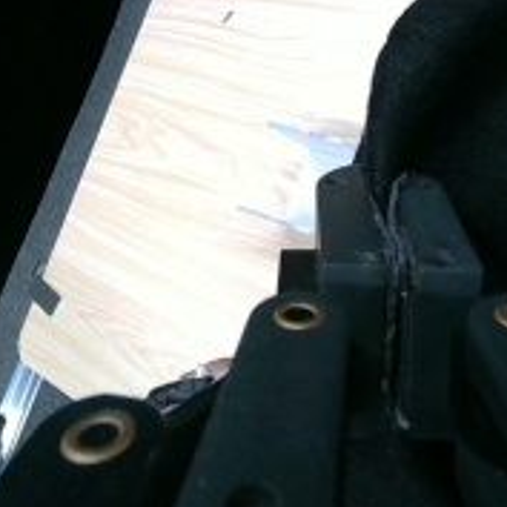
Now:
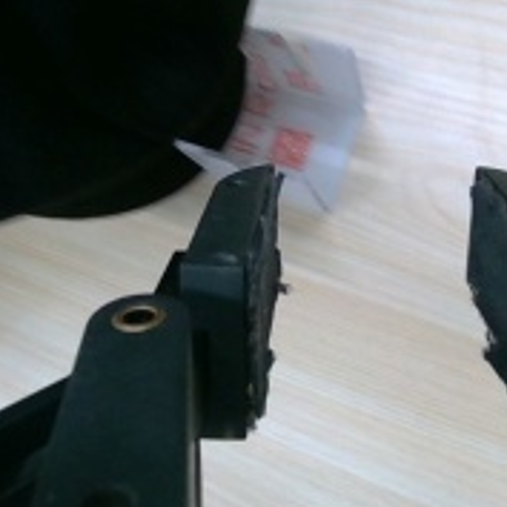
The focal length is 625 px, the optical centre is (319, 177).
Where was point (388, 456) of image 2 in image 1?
out of view
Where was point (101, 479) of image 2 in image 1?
on the gripper
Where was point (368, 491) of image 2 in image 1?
out of view
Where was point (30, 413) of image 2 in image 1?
on the gripper
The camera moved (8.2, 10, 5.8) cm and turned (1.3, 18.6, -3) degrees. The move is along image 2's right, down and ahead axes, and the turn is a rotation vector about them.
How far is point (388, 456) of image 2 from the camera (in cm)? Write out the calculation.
Match in image 1: out of view, so can't triangulate
Estimated depth ≈ 29.8 cm
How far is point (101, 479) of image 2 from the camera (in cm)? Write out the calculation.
Match in image 1: it moves with the camera, so can't triangulate
Estimated depth ≈ 4.9 cm
